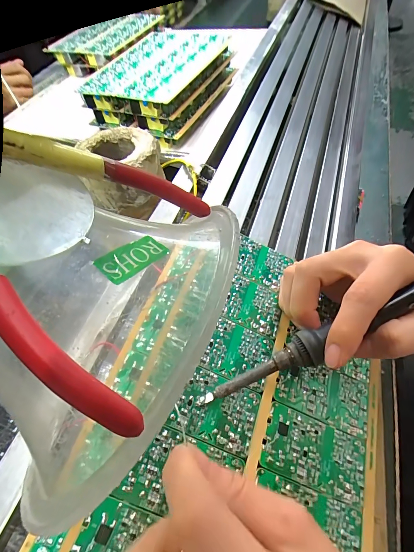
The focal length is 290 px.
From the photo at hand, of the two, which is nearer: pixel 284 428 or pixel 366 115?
pixel 284 428

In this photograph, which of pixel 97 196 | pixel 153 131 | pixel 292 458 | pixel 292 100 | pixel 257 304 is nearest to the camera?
pixel 292 458

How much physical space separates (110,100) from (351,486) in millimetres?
501

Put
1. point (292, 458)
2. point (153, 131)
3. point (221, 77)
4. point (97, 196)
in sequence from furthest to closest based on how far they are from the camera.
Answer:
point (221, 77)
point (153, 131)
point (97, 196)
point (292, 458)

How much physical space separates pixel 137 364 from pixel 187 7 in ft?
4.71

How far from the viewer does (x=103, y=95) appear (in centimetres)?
41.3

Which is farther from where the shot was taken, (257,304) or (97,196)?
(97,196)

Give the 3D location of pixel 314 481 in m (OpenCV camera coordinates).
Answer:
(0.068, 0.131, 0.187)

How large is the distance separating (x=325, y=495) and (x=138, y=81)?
50.4 cm

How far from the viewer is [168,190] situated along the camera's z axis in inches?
6.32

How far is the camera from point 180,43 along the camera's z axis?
1.598ft

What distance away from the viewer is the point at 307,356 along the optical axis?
0.18 meters

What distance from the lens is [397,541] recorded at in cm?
23.4

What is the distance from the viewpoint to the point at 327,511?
18.2 cm

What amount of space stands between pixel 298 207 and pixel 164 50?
0.34 m

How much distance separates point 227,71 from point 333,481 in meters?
0.58

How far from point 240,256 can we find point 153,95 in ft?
0.90

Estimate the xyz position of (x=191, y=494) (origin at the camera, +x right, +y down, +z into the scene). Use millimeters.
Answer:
(-5, 79, 106)

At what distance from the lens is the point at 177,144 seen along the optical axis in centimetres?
43.4

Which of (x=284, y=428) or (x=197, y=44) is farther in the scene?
(x=197, y=44)

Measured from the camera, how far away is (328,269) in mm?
190

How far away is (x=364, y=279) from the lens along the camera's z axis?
0.576 ft

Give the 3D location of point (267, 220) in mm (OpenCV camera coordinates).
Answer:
(74, -68, 363)
